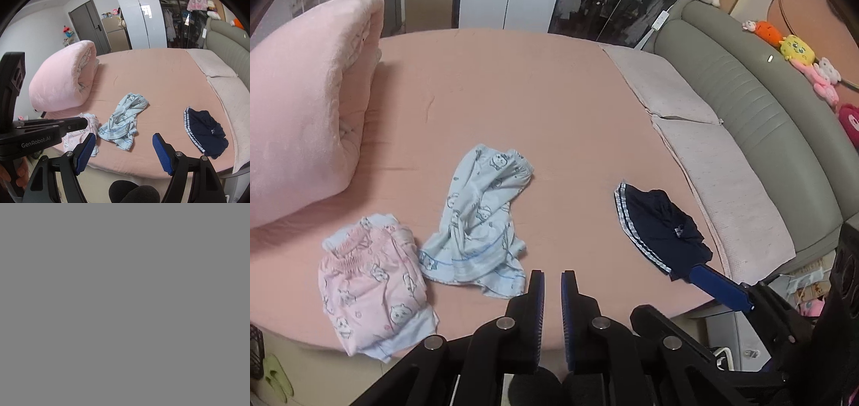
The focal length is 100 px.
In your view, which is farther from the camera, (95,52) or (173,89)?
(95,52)

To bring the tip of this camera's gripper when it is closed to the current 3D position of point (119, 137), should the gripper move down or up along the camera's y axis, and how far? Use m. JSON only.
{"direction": "down", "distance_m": 0.107}

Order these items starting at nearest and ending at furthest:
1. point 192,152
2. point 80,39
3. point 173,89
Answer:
point 192,152 → point 173,89 → point 80,39

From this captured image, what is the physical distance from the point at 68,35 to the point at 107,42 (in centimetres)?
110.8

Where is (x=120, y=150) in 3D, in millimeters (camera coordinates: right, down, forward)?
(-22, 200, 406)

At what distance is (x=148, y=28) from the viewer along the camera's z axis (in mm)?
1307

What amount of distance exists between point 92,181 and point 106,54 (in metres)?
1.777

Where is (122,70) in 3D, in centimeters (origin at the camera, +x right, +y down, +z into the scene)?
(-3.6, -32.9, 84.2)

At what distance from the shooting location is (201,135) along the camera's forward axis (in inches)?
12.69

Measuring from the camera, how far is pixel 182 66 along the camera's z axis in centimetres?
68.4

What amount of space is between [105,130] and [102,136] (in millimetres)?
39

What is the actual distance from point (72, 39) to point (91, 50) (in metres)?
2.017

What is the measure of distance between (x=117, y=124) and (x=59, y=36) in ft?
8.414

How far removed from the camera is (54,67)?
1.586ft

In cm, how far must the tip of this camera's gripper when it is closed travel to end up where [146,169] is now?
30.9

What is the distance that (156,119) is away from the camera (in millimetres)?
462

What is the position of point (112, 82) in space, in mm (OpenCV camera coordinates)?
(-110, -186, 751)

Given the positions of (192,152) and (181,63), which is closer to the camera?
(192,152)

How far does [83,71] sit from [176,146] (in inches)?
30.33

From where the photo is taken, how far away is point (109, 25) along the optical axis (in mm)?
1406

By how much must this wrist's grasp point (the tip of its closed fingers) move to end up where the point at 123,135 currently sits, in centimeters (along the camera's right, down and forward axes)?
(-1.3, 10.0, 30.1)

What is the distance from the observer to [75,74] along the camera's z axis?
513 millimetres

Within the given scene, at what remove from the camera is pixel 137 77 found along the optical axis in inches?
28.06

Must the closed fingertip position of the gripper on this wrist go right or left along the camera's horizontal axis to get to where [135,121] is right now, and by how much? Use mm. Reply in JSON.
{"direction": "right", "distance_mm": 47}

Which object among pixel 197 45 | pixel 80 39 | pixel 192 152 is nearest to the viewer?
pixel 192 152

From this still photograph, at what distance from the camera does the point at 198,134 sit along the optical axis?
33.3 centimetres

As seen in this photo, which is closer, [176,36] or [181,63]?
[181,63]
